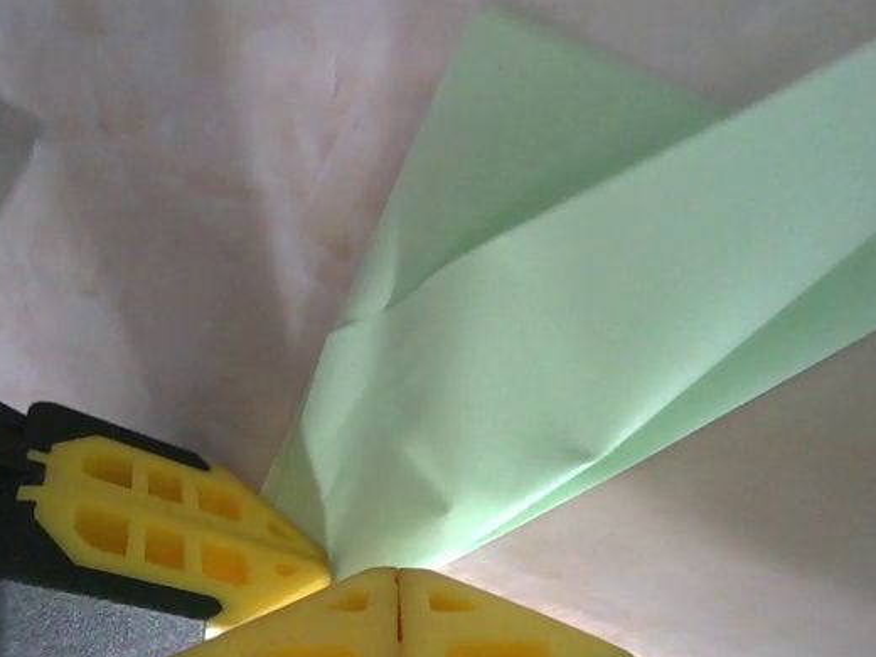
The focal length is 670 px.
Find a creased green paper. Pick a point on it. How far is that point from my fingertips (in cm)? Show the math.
Where the fingertips would meet: pixel (395, 604), depth: about 9.3 cm
Creased green paper: pixel (598, 267), depth: about 10.6 cm
Ahead = object depth - fingertip depth = 10.6 - 9.3 = 1.3 cm
Right of the fingertips: about 3.3 cm
Down from the fingertips: about -4.9 cm
Total distance = sqrt(ahead^2 + right^2 + down^2) = sqrt(1.3^2 + 3.3^2 + (-4.9)^2) = 6.0 cm
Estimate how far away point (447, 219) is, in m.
0.119
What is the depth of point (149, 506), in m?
0.126
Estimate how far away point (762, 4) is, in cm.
8.8
